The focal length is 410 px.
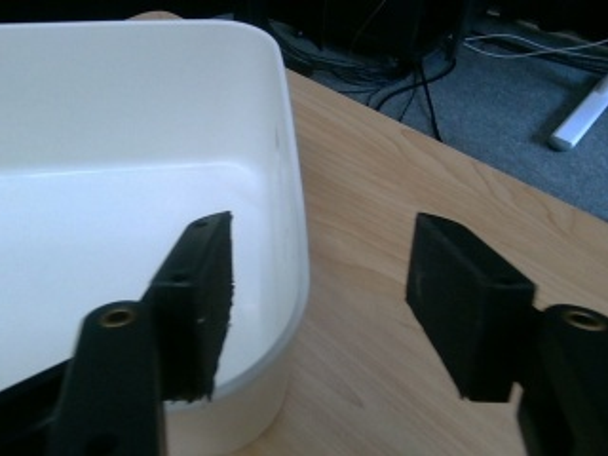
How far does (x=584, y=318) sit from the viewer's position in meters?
0.07

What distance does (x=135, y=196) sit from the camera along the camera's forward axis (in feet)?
0.86

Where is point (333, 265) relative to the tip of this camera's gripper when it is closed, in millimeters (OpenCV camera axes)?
(14, 12, 121)

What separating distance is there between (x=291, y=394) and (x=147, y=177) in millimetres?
172

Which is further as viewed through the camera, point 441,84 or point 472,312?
point 441,84

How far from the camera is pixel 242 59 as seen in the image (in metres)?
0.23

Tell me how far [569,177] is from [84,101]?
1.30 meters

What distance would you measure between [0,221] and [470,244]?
27.2cm

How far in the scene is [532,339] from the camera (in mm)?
74

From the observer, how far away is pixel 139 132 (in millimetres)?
261

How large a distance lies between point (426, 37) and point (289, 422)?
1535 mm

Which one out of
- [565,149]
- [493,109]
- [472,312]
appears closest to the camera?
[472,312]

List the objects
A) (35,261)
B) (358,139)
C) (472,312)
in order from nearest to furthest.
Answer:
1. (472,312)
2. (35,261)
3. (358,139)

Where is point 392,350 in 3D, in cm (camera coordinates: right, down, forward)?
(4.3, 5.9, 20.2)

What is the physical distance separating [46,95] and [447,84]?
1.50 metres

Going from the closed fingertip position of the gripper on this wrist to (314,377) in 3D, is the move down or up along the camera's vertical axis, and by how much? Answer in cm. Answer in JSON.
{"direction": "down", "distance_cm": 6.1}

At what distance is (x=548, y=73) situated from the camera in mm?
1570

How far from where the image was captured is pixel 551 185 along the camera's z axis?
1.18m

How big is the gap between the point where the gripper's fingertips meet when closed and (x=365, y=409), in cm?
10.4

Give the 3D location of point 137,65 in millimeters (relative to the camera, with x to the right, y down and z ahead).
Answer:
(-96, -94, 232)

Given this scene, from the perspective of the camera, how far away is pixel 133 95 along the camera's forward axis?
244 millimetres

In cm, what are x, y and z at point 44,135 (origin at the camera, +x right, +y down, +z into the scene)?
(-16.5, -5.9, 25.2)

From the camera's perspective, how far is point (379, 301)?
8.65 inches

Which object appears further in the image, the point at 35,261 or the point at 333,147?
the point at 333,147

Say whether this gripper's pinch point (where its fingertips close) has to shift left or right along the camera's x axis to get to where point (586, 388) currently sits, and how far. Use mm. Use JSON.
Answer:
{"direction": "right", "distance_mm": 36}

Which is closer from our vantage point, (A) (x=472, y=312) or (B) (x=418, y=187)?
(A) (x=472, y=312)

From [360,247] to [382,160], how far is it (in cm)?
8.1
